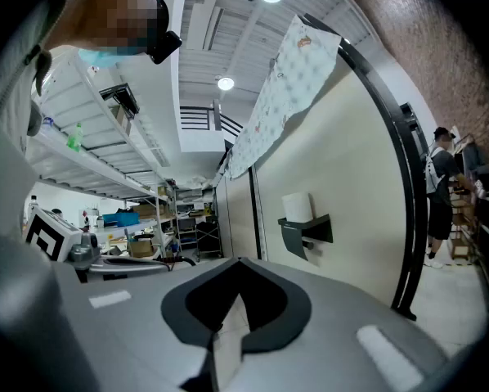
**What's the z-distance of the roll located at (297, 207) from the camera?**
Approximately 15.8 in.

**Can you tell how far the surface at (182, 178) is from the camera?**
Somewhere near 132.9 in.

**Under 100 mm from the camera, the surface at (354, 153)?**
no

